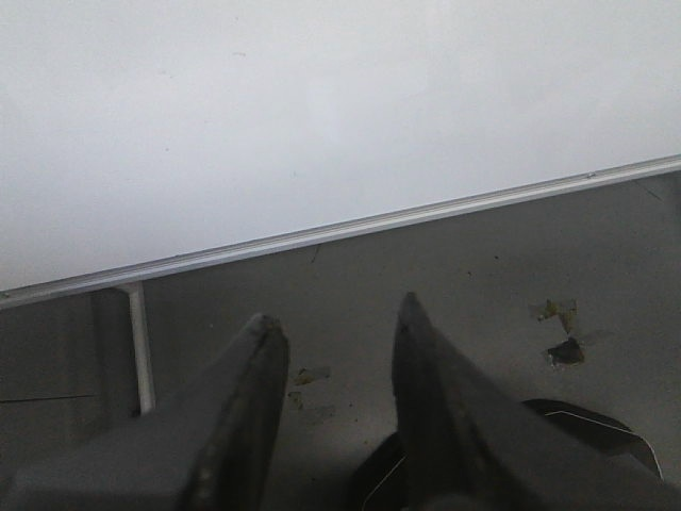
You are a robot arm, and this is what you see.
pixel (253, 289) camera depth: 1099 millimeters
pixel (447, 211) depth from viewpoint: 440 millimeters
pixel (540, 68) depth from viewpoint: 360 millimeters
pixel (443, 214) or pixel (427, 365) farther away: pixel (443, 214)
